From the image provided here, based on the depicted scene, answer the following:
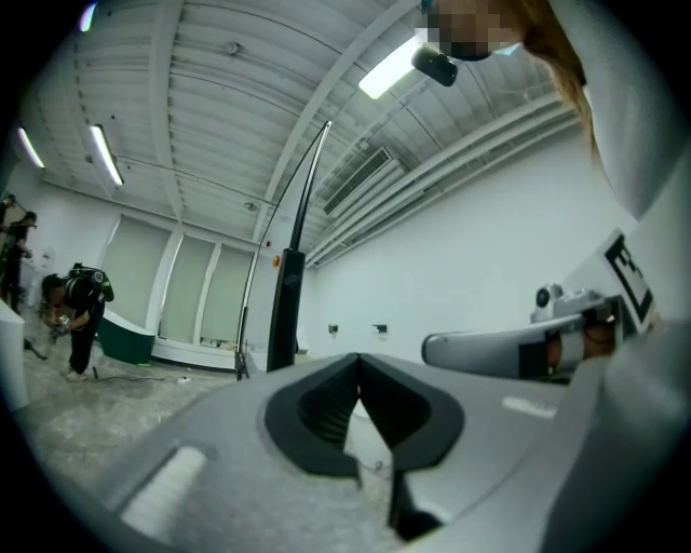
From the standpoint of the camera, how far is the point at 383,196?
5.652ft

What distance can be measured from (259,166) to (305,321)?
114.27 inches

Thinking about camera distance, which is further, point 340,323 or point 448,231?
point 340,323

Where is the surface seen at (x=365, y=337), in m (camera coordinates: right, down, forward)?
(0.199, 0.836, 2.054)

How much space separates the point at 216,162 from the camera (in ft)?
4.718

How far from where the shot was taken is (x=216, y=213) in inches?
92.53

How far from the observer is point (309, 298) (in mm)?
3558

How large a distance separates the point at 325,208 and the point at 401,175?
3.560 ft

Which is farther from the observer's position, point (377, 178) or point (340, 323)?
point (340, 323)

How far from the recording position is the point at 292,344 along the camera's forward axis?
0.664 ft

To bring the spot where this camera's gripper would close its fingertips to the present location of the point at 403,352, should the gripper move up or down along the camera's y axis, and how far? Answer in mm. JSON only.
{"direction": "down", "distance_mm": 773}

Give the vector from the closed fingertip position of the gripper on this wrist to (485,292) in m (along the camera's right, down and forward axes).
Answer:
(1.111, 0.096, 1.009)

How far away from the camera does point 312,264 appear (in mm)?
3763

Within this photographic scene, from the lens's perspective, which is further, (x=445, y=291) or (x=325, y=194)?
(x=325, y=194)

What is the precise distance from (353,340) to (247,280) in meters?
2.370

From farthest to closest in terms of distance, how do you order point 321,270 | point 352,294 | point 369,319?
point 321,270
point 352,294
point 369,319

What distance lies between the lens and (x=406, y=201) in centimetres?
184.2

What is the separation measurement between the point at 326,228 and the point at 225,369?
123.86 inches

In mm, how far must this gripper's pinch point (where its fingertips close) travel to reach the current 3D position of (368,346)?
2065

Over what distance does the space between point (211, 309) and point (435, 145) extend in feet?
13.687

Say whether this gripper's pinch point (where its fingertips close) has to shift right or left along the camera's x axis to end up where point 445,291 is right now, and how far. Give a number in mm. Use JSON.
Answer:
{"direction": "right", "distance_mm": 893}

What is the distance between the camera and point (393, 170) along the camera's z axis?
1.475 meters

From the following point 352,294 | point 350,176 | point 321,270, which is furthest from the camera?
point 321,270

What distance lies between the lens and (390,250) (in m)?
2.122

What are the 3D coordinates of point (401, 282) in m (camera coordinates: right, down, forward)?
(0.594, 0.096, 1.851)

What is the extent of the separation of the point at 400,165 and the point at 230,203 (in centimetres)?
255.5

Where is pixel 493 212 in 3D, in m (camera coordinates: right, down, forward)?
(1.332, -0.577, 1.163)
